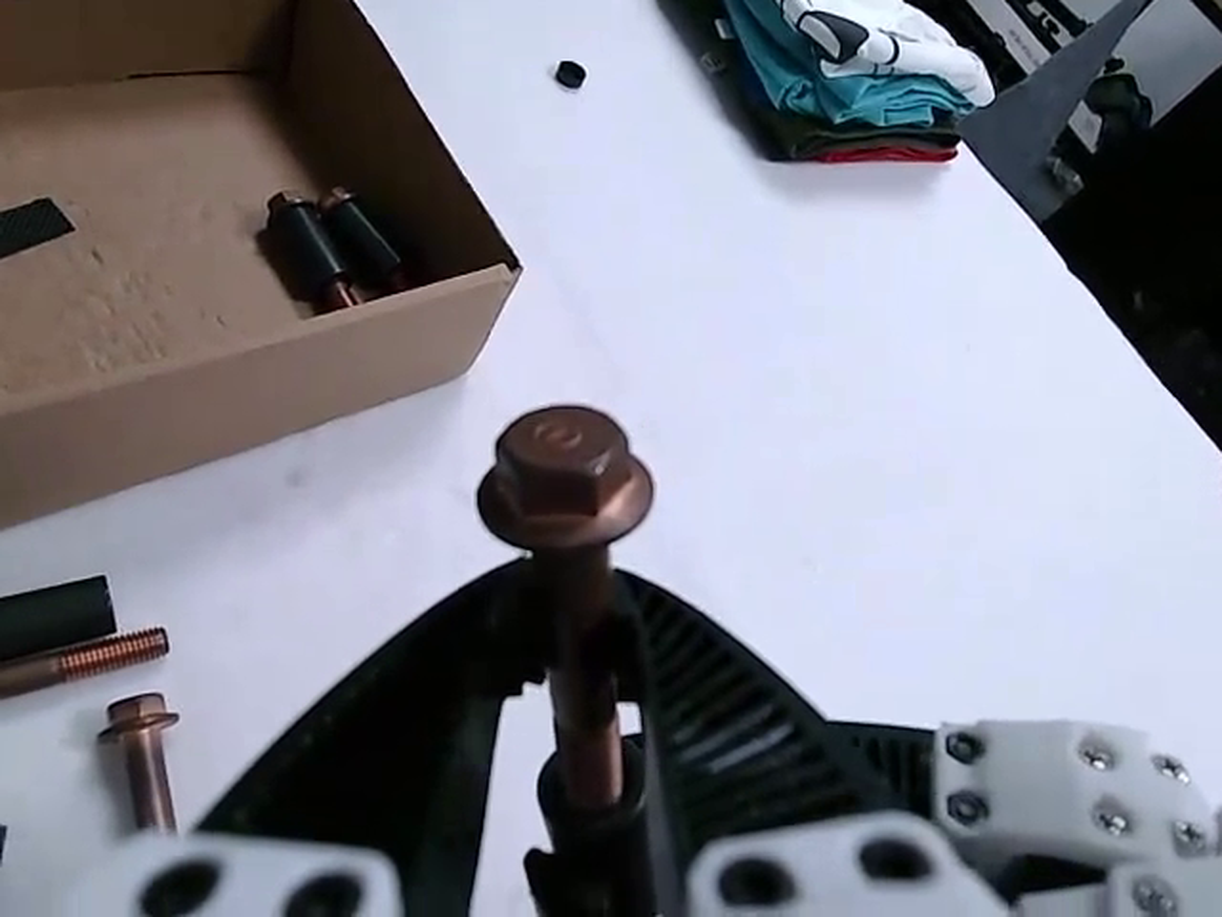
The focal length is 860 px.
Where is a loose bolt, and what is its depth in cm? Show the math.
Position in the image: (140, 751)
Opposite edges: (136, 827), (139, 693)
Size in pixels = sqrt((139 - 136)^2 + (827 - 693)^2) = 134 px
Real size: about 3.5 cm
Distance = focal length * real size / size in pixels = 860 * 3.5 / 134 = 22.5 cm
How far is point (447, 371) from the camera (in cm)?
34.0
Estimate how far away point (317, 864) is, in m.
0.072
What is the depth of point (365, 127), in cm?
36.3
